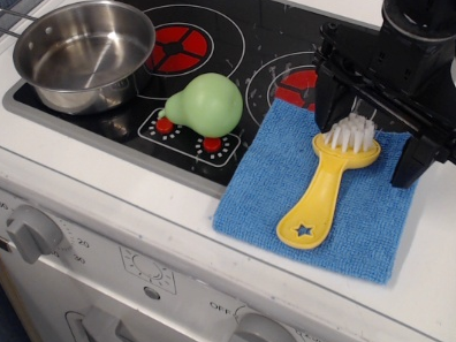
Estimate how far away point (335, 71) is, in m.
0.39
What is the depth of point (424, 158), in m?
0.37
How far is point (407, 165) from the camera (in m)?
0.38
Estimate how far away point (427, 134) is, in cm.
36.6
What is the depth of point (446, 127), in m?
0.37
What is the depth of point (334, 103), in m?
0.41
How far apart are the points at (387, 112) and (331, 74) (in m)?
0.04
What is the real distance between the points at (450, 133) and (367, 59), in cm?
5.8
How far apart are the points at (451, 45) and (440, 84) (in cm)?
2.2
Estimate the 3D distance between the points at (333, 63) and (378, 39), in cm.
4.2
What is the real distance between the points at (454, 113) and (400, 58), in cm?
4.1
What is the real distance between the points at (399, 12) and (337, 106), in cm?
9.4
